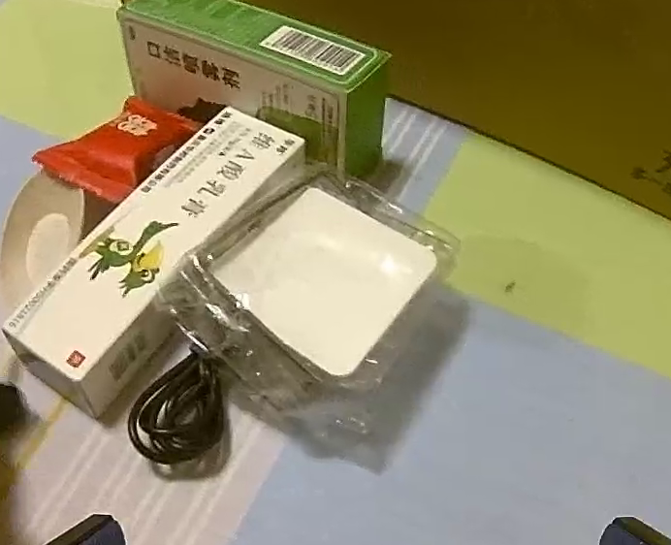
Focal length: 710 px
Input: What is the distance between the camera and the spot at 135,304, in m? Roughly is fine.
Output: About 0.23m.
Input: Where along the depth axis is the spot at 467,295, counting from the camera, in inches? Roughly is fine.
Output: About 10in.
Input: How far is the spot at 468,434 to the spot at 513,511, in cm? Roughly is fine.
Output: About 3cm.
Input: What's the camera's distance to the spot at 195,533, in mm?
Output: About 209mm.
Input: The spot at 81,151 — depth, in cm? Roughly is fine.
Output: About 27cm.
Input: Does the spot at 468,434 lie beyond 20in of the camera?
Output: Nope.
